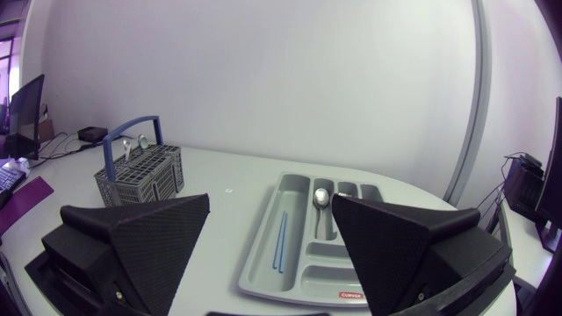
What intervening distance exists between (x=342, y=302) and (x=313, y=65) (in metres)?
0.680

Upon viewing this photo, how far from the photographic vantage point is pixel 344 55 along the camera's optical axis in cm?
62.2

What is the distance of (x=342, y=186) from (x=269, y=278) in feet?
1.068

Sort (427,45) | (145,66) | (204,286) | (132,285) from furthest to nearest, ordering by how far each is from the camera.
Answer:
(145,66) → (427,45) → (204,286) → (132,285)

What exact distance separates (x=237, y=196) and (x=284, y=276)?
27.6 cm

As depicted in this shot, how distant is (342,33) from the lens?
1.947 ft

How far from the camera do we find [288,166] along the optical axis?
2.392 feet

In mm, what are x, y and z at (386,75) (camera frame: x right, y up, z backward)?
(421, 270, -617)

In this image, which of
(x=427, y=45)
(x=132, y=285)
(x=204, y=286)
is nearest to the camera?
(x=132, y=285)

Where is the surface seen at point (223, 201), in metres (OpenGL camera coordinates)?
(-0.129, -0.139, -0.497)

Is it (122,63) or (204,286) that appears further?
(122,63)

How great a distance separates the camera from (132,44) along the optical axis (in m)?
0.704

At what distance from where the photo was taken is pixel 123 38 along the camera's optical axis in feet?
2.286

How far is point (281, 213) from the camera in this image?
1.525ft

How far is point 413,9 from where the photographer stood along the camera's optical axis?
49.0 centimetres

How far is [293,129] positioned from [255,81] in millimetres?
231

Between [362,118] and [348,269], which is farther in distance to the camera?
[362,118]

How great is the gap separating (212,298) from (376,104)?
75.5 cm

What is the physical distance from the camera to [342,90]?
2.192 feet

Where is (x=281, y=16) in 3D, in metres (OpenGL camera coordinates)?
(0.031, 0.472, -0.603)

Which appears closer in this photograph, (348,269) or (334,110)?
(348,269)

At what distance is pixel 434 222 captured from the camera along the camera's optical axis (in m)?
0.040

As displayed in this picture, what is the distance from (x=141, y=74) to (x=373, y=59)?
998 mm
